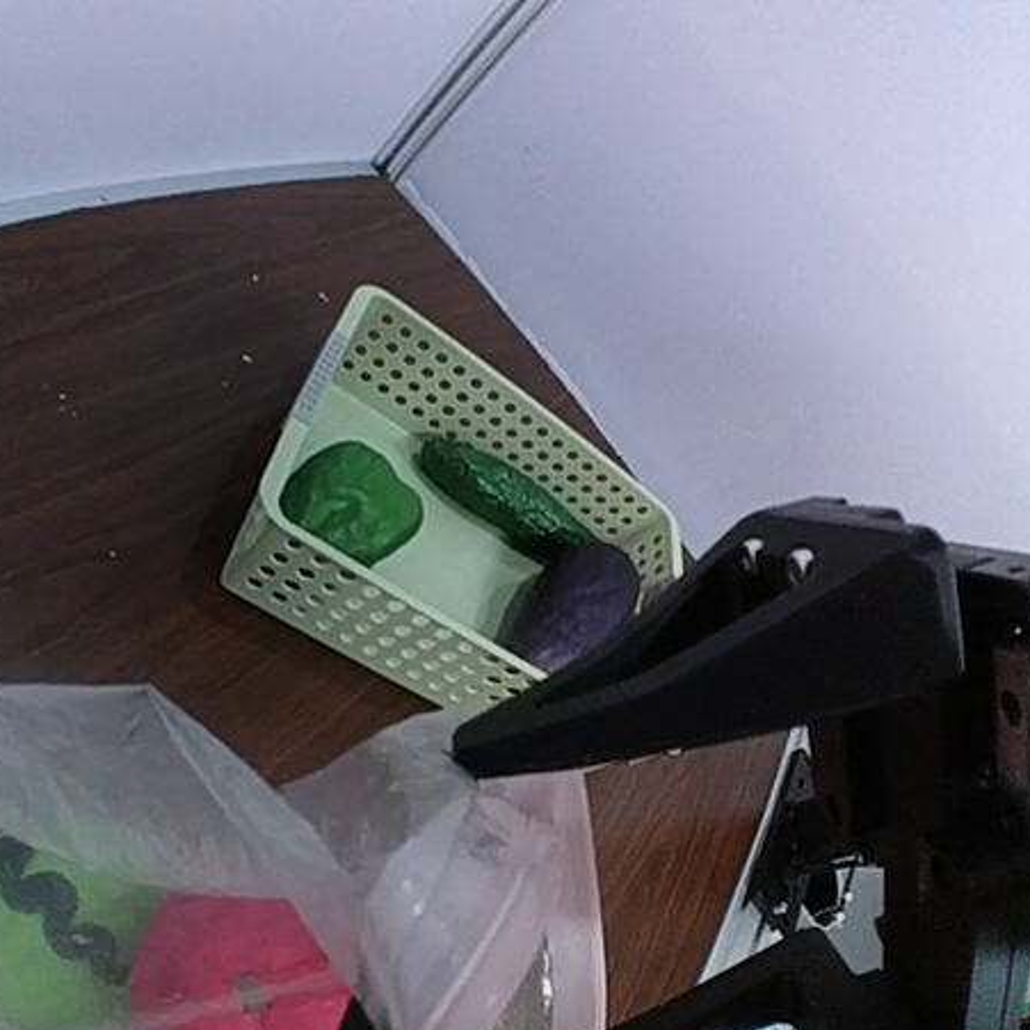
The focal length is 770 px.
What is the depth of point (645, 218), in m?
0.656
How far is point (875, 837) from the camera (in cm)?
13.6
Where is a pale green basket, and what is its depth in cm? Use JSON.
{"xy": [393, 382], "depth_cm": 50.9}
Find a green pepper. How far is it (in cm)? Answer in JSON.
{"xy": [343, 496], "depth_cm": 39.2}
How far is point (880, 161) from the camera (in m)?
0.510
